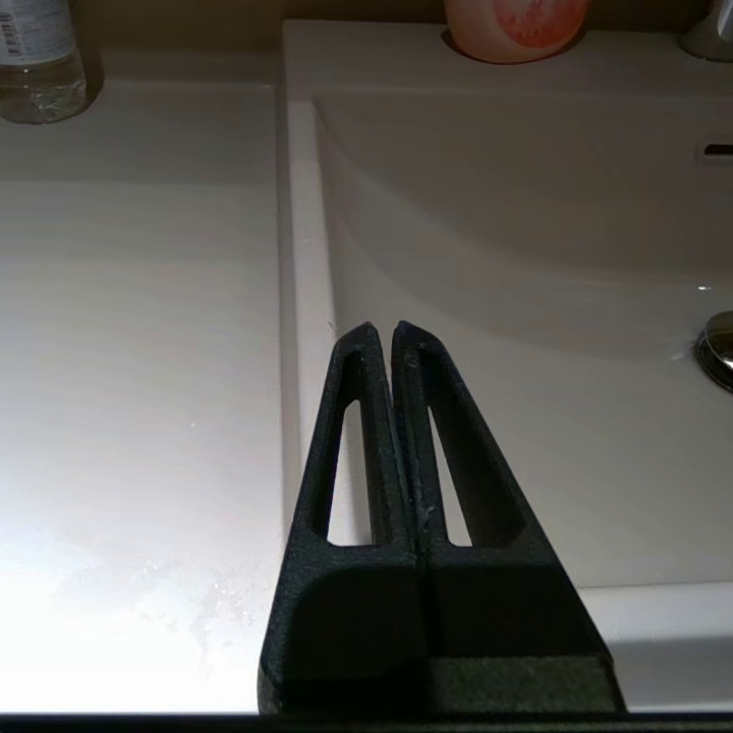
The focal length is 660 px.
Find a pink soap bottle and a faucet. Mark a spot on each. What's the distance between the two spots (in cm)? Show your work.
Pink soap bottle: pixel (509, 32), depth ≈ 41.9 cm
Faucet: pixel (713, 39), depth ≈ 45.6 cm
Difference across the image ≈ 15.4 cm
Depth difference = 45.6 - 41.9 = 3.7 cm
Distance = √(difference across the image² + depth difference²) = √(15.4² + 3.7²) = 15.8 cm
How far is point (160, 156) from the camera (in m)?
0.454
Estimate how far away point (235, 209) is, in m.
0.417
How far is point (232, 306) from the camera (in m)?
0.359
